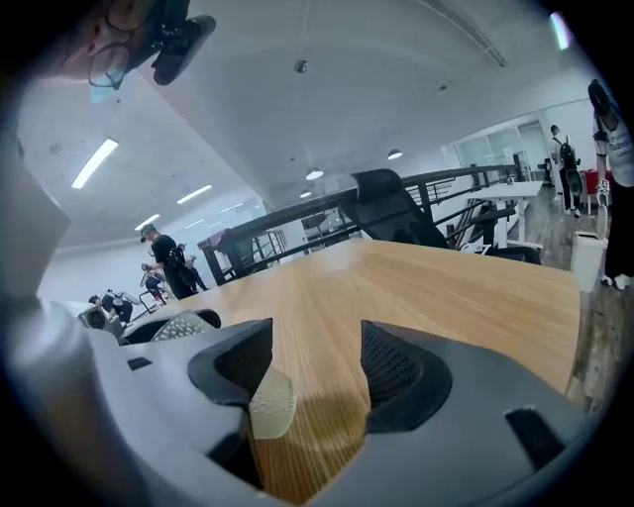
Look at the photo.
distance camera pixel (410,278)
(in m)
0.254 meters
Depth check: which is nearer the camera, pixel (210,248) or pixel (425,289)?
Pixel (425,289)
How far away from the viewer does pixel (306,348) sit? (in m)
0.186 meters
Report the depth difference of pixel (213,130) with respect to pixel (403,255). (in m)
0.785 meters
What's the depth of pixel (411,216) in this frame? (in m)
0.759 meters
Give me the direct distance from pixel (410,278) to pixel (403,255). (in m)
0.121 meters
